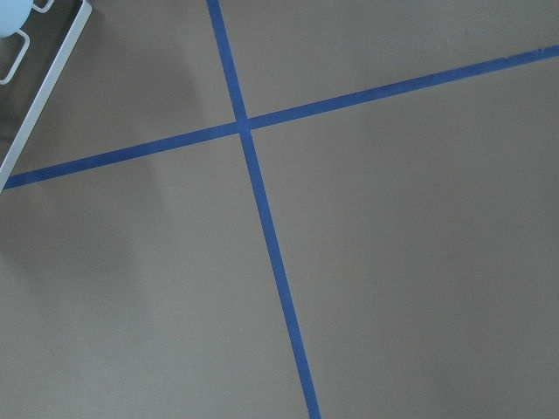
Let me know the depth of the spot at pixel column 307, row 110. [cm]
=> 34.7
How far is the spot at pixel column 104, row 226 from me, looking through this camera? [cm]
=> 34.6
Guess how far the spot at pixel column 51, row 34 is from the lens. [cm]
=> 33.1
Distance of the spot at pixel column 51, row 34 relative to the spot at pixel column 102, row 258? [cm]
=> 19.0
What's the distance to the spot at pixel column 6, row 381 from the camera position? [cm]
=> 34.9
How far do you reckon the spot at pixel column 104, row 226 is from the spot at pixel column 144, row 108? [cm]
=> 10.6
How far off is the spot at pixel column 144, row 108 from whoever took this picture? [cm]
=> 34.3
